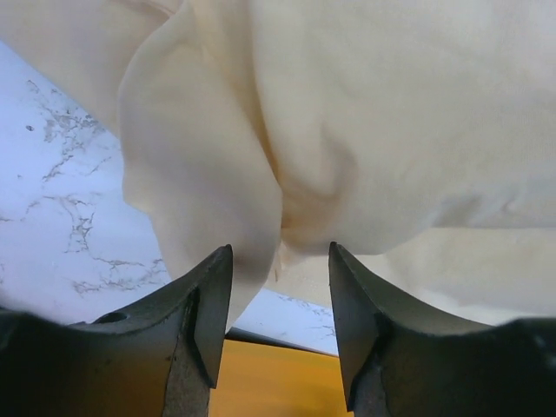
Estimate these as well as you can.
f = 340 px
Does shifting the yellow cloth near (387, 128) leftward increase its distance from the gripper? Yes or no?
no
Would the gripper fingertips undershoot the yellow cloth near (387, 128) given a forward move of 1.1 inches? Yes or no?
yes
